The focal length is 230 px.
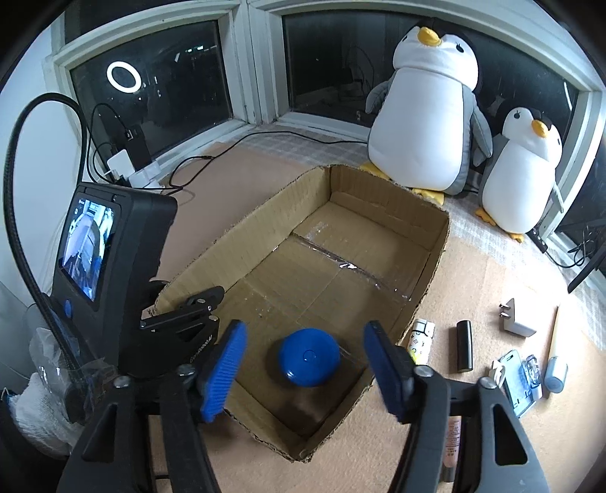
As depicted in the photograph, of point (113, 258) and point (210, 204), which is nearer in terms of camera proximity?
point (113, 258)

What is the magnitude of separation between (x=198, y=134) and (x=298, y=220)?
422 millimetres

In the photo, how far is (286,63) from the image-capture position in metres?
0.425

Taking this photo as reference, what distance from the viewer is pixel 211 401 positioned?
0.065 m

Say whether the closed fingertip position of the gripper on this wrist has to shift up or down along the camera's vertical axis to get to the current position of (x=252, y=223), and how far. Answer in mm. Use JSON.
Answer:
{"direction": "up", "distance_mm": 75}

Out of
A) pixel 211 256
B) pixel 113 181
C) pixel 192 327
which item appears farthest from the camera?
pixel 113 181

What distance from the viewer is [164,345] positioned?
0.108 metres

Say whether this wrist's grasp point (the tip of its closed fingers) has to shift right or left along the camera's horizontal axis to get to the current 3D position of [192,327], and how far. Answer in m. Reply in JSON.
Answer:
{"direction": "left", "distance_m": 0.075}

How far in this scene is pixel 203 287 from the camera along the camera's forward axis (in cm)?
20.6

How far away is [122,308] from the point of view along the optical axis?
3.13 inches

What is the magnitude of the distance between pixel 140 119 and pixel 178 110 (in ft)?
0.326

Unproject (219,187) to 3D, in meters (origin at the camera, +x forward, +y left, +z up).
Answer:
(0.365, 0.145, 0.130)

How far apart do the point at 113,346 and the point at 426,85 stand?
40.2 cm

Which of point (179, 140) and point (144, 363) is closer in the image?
point (144, 363)

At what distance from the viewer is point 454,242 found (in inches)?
10.58

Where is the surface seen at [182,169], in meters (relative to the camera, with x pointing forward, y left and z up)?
(0.421, 0.258, 0.200)

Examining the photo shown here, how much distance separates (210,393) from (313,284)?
7.06 inches

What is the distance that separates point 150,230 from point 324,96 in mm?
550

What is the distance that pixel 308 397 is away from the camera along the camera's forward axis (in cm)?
17.1

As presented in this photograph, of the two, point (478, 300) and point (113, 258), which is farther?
point (478, 300)

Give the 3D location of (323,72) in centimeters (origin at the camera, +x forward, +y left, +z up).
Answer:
(40.6, -4.4, 44.1)

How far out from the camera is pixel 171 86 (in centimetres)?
34.7

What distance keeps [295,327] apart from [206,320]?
0.087 metres

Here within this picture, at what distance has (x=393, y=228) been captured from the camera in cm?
27.5

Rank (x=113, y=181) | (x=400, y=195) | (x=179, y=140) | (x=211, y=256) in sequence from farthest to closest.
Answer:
(x=179, y=140), (x=113, y=181), (x=400, y=195), (x=211, y=256)

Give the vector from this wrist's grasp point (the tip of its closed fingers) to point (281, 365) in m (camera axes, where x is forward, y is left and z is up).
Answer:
(0.045, 0.019, -0.045)

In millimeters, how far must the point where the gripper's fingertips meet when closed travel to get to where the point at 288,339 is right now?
66
